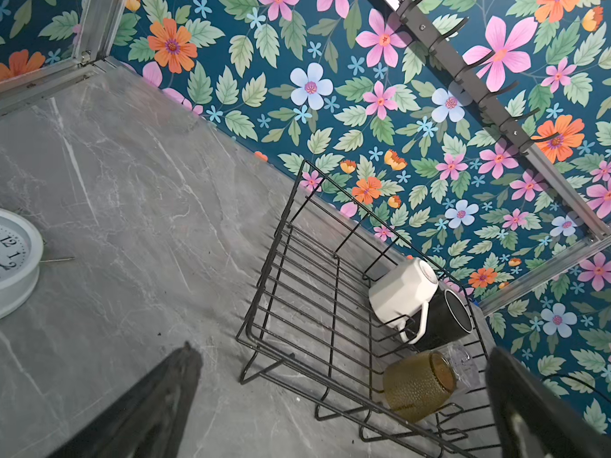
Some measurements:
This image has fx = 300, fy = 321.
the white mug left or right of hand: Right.
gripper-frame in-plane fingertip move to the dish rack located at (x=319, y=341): 30 mm left, 286 mm down.
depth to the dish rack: 437 mm.
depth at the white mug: 502 mm.
